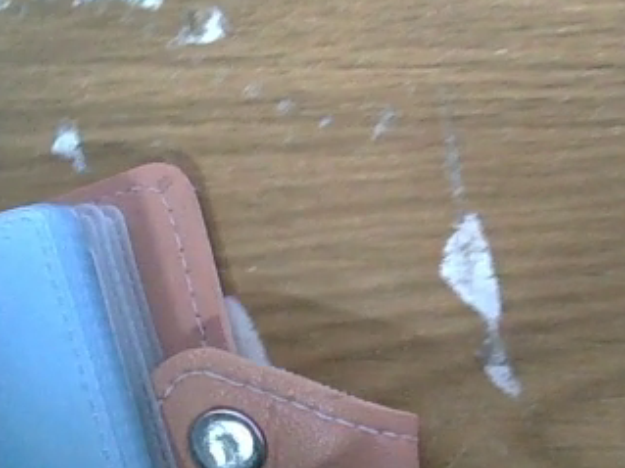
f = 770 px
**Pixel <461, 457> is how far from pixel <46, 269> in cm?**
5 centimeters or so.

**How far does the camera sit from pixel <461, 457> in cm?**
About 9 centimeters from the camera.

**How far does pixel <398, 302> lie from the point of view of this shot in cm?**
It's 10 centimeters away.

